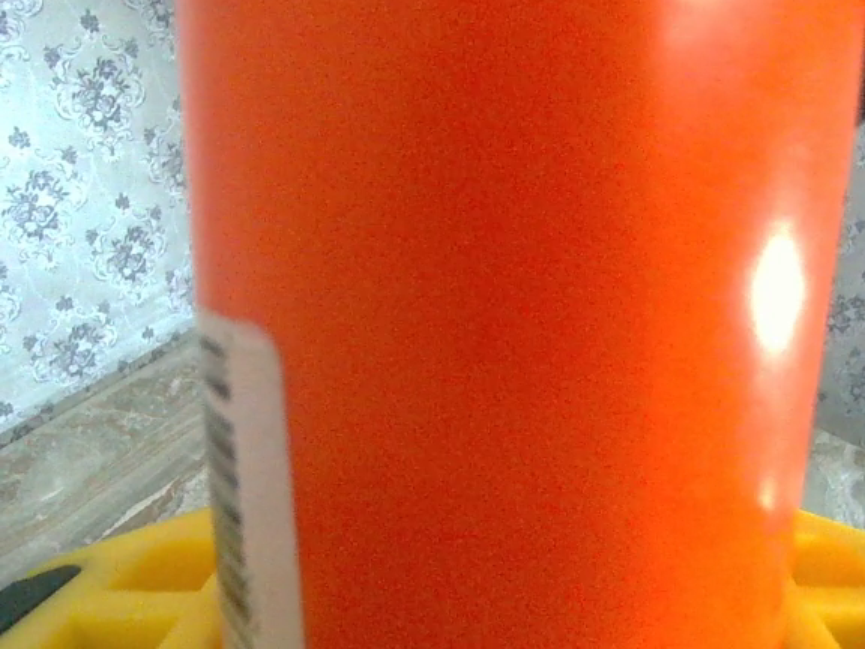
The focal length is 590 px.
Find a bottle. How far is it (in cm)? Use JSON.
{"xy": [511, 274], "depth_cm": 4.4}
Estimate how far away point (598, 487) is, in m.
0.047
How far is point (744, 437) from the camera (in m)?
0.049
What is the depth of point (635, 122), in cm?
4.2
